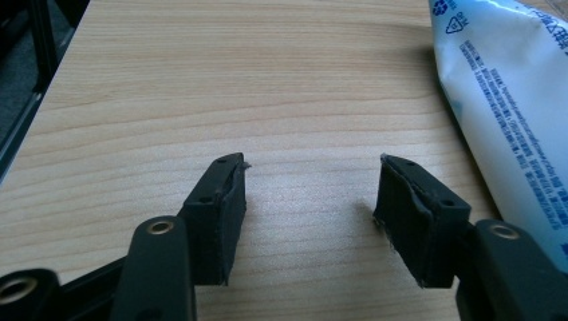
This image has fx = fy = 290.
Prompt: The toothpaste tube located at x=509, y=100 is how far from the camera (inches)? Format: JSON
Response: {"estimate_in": 4.2}

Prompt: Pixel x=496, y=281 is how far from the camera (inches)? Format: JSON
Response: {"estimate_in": 2.1}

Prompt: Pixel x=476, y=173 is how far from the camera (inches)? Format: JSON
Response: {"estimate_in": 4.8}

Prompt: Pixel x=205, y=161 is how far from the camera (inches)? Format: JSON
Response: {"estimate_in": 4.7}

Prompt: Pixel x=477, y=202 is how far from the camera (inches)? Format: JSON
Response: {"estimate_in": 4.5}

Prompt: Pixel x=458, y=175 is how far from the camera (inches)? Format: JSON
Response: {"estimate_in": 4.7}

